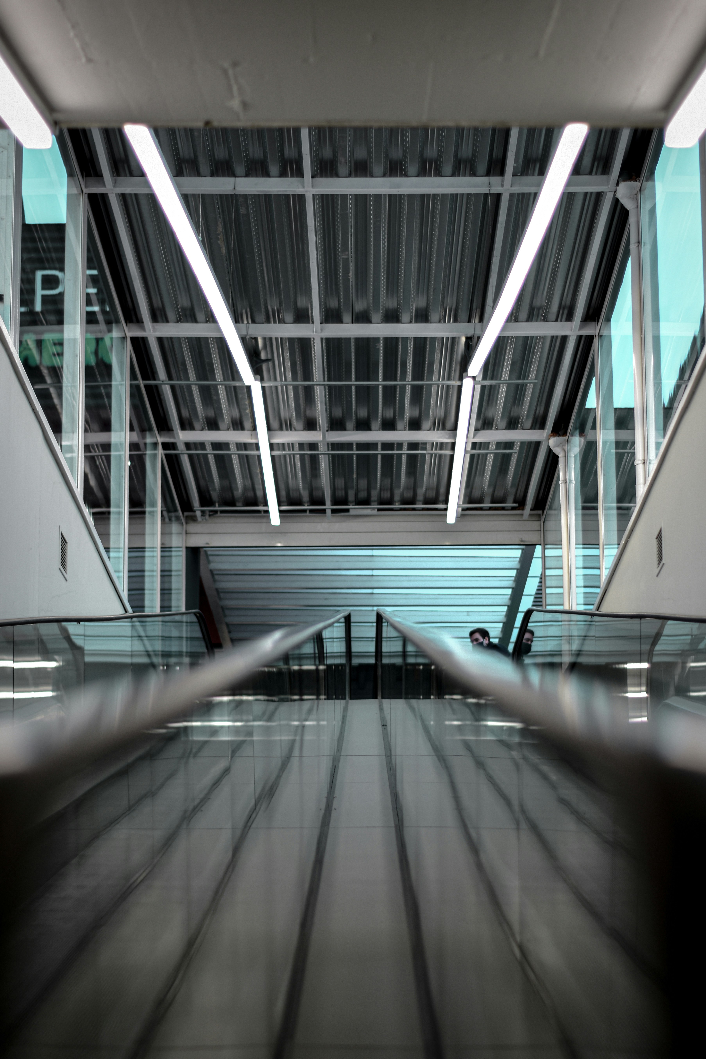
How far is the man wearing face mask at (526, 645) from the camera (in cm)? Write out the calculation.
Edge pixels: (530, 628), (522, 660)
True span ≈ 33.3 cm
Span in the image = √((530 - 522)² + (660 - 628)²) = 33 px
Focal length ≈ 810 px
Depth = focal length × true span / span in the image = 810 × 33.3 / 33 = 817.4 cm
